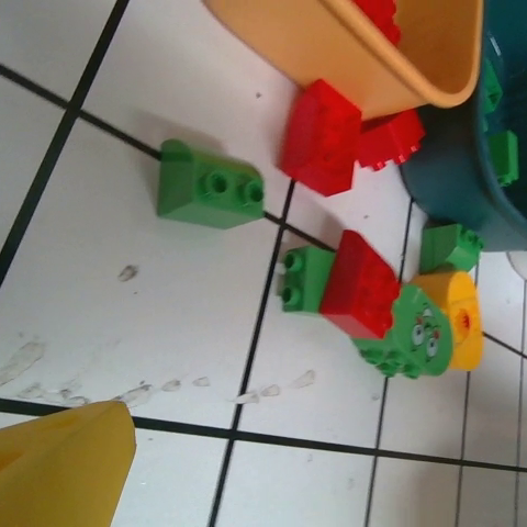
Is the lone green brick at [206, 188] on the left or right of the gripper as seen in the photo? left
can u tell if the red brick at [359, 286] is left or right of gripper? right
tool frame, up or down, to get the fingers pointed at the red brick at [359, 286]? down
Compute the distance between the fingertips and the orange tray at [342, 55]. 163 mm
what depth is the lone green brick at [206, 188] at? 152 mm
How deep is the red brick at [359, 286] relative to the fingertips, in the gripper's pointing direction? 108 mm
